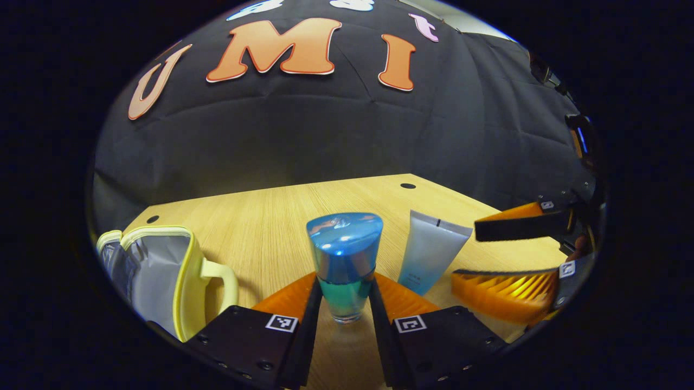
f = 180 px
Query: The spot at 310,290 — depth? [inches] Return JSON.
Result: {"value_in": 4.0}
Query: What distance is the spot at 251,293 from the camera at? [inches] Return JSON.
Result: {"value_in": 6.8}
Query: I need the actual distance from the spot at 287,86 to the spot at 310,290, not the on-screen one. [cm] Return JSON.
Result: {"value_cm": 54.2}
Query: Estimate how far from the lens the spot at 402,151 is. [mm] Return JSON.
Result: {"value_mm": 670}
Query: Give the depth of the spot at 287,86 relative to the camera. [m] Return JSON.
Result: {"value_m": 0.382}
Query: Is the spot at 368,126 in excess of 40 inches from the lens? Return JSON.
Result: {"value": false}
